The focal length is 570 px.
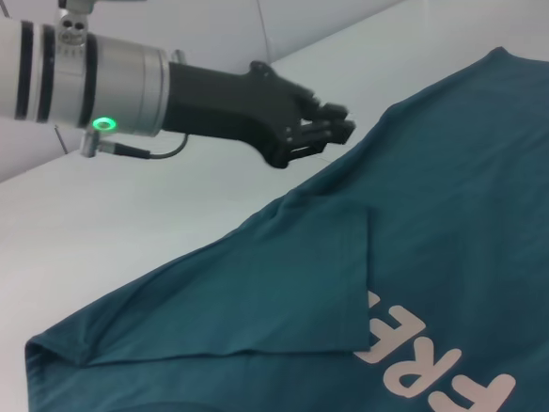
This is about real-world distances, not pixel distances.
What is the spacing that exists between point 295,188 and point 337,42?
20.77 inches

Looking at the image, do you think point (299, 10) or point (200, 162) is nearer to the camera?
point (200, 162)

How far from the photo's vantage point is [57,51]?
335 mm

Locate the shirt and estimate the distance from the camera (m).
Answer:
(455, 213), 0.495 m

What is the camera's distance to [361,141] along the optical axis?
2.056 ft

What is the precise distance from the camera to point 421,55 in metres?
0.860

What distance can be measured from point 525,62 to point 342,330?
0.515 meters

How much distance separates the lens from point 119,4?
2.711 feet

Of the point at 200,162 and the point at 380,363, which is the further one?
the point at 200,162

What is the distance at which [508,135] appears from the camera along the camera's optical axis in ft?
1.932

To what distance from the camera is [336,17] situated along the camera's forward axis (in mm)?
1073

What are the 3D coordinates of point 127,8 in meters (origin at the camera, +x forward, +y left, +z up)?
(0.835, 0.214, 0.287)

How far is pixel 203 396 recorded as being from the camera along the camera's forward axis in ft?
1.244

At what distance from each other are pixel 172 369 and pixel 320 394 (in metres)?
0.111

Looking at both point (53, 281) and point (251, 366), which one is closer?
point (251, 366)

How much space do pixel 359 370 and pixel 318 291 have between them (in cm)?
8.5

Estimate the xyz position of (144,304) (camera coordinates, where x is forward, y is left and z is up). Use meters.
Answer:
(0.473, 0.108, -0.081)

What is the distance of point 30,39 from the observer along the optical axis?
32.8cm
